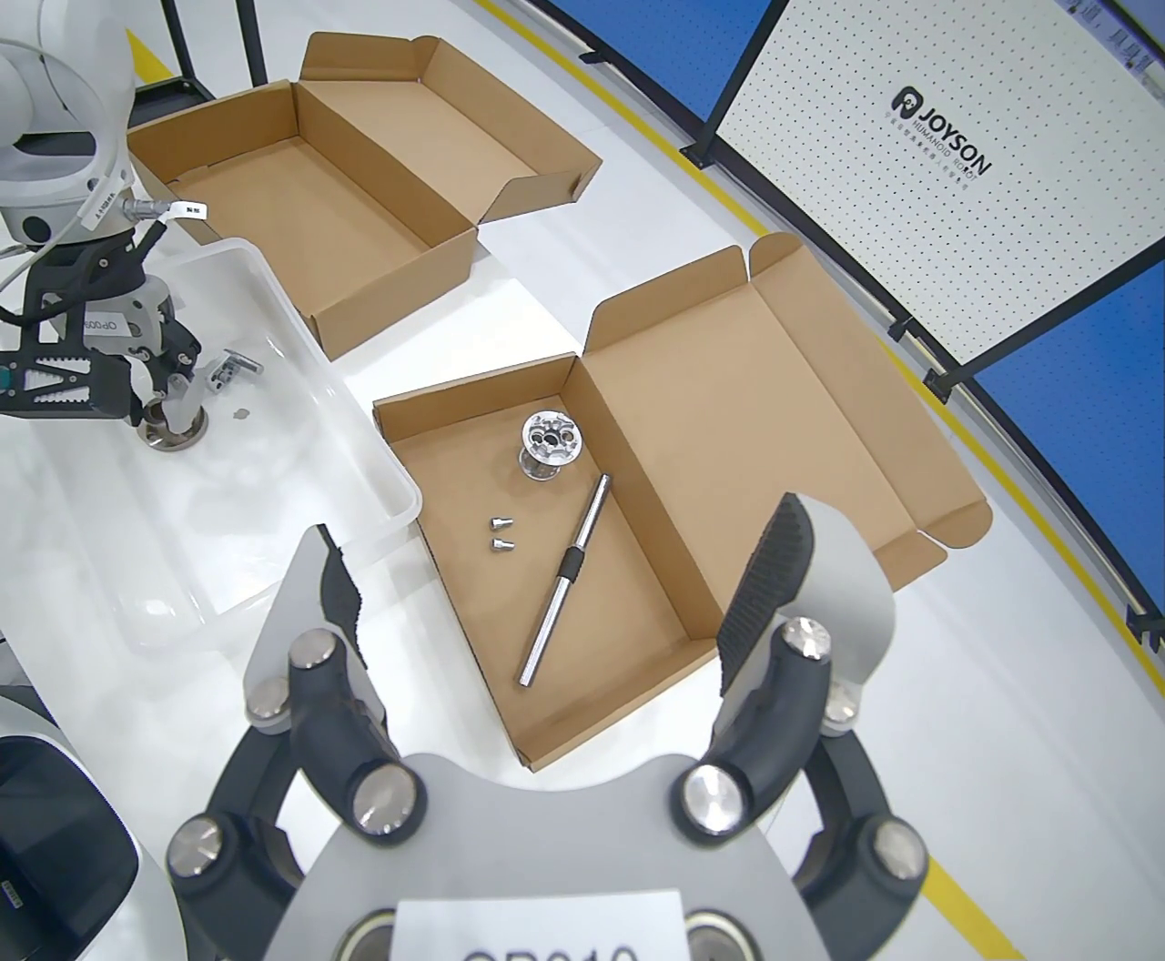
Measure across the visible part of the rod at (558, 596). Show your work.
Actual span ≈ 21.2 cm
Edges: (525, 686), (605, 473)
Span in the image = sqrt((605 - 525)^2 + (686 - 473)^2) = 228 px
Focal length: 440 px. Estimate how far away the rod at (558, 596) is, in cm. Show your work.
Depth = focal length * actual span / span in the image = 440 * 21.2 / 228 = 40.9 cm
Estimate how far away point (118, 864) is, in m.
0.260
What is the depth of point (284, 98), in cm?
49.9
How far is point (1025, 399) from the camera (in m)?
1.503
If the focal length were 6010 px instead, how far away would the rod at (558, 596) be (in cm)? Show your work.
Depth = focal length * actual span / span in the image = 6010 * 21.2 / 228 = 558.8 cm
